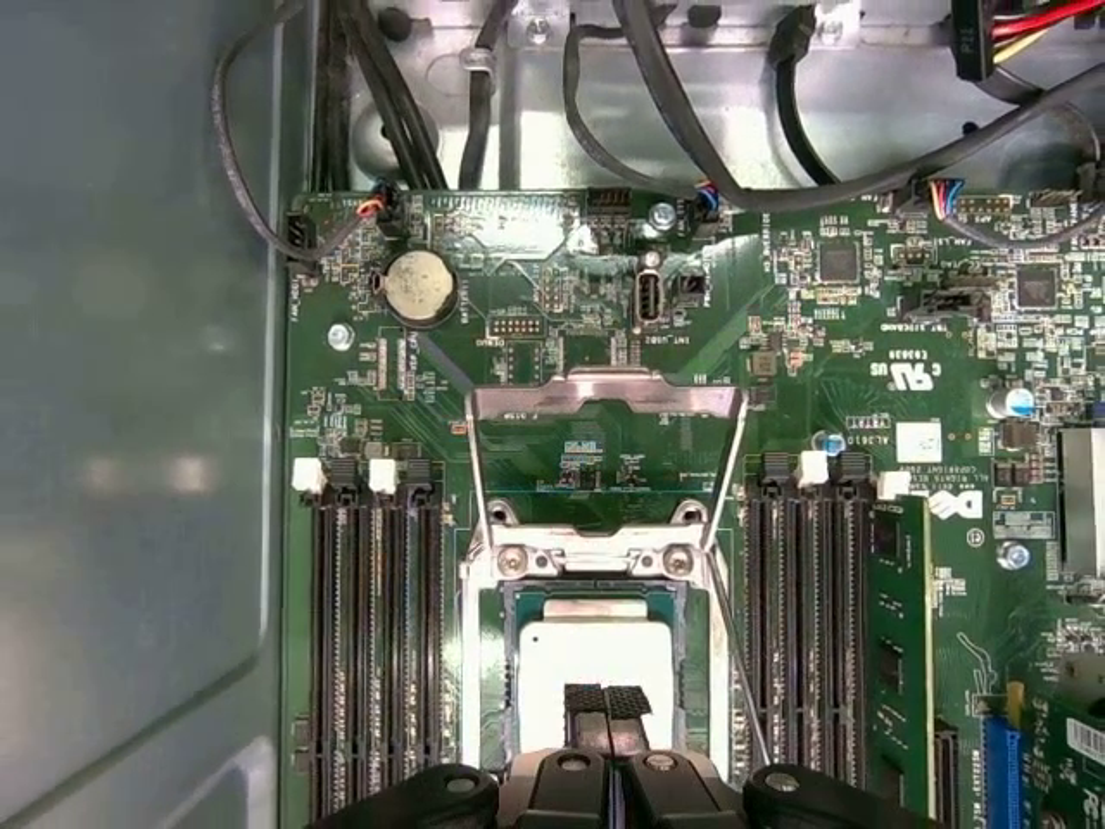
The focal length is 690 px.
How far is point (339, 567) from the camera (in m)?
0.197
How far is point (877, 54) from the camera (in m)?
0.218
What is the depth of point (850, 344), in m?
0.199
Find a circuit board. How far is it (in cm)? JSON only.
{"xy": [903, 579], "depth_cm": 17.2}
